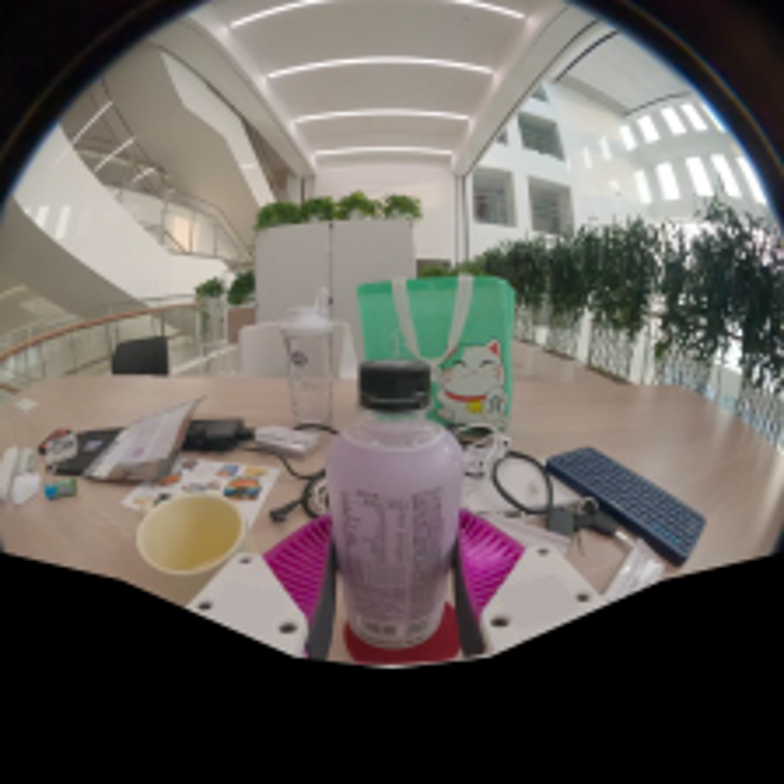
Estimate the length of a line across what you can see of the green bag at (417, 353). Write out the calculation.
Real size ≈ 24.3 cm
Edge pixels: (365, 353), (509, 353)
Size in the image = 509 − 365 = 144 px
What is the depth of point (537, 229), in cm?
531.9
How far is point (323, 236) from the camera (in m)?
2.602
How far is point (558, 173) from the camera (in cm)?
432.8
